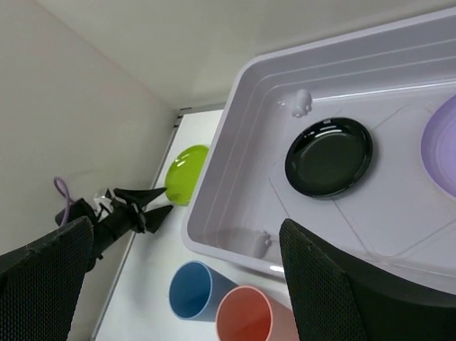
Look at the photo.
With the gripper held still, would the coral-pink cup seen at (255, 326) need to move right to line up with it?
no
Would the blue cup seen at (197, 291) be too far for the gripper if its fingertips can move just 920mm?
no
